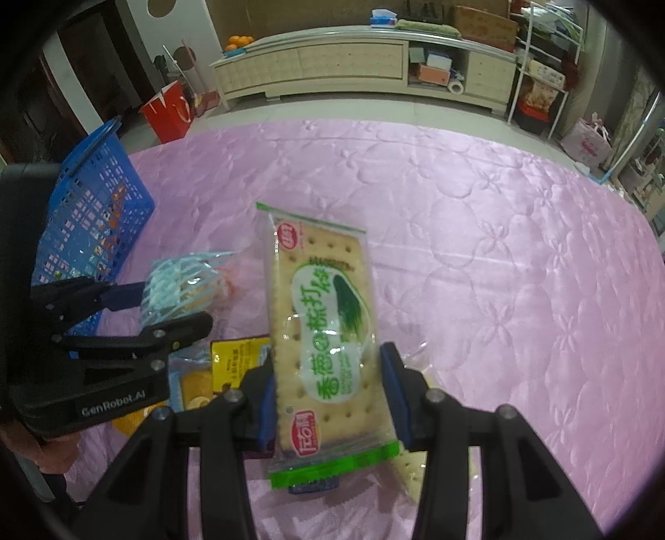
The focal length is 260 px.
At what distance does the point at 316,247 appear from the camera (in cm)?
11.0

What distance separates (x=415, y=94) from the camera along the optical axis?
1066 millimetres

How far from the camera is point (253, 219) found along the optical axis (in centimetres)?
20.7

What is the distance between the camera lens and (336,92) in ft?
3.78

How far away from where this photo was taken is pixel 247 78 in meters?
1.05

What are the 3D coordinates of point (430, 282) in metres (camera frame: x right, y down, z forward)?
(0.065, 0.000, 0.163)

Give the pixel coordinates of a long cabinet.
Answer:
[353,62]

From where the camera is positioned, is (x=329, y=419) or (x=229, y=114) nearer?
(x=329, y=419)

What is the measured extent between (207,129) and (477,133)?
147.4 cm

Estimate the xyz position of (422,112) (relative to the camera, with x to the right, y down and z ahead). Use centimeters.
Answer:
(43.0, -82.7, 98.2)

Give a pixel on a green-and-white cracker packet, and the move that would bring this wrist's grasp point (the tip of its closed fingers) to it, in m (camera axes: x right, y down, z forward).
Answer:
[324,299], offset (-0.005, -0.030, -0.028)

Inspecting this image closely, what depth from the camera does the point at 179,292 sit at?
0.470ft

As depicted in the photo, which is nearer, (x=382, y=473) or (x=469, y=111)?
(x=382, y=473)

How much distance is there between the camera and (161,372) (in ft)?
0.27

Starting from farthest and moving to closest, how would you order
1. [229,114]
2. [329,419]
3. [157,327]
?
[229,114]
[157,327]
[329,419]

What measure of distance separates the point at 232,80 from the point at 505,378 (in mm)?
1721

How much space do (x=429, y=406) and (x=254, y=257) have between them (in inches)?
6.39

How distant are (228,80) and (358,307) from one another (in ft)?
5.49

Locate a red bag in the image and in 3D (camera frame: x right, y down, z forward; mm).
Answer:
[166,112], at (-981, -999, 1002)

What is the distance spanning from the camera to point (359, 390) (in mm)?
90
